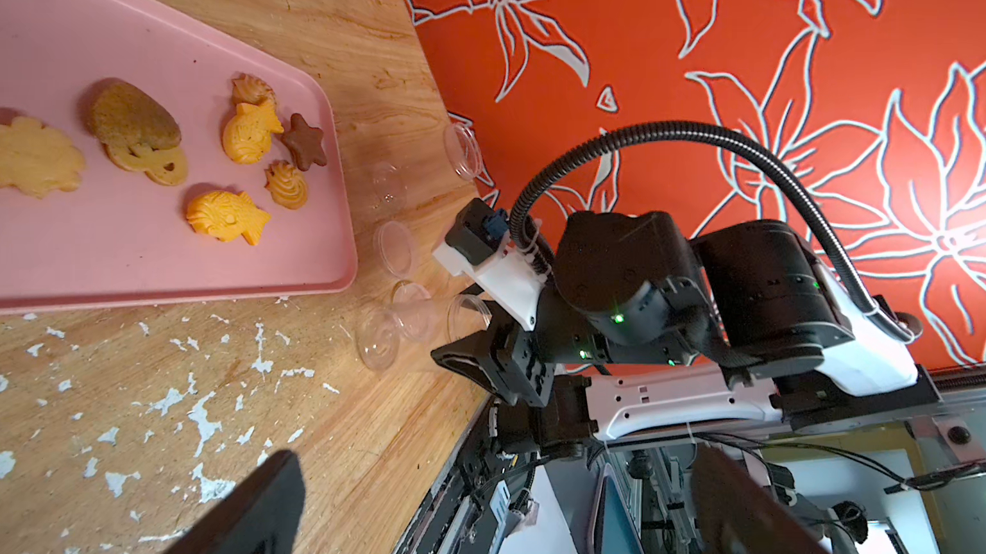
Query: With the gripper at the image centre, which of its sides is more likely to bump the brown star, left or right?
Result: left
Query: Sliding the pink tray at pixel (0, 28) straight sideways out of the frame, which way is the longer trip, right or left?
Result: right
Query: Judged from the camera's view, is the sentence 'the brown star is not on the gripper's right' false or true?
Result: true
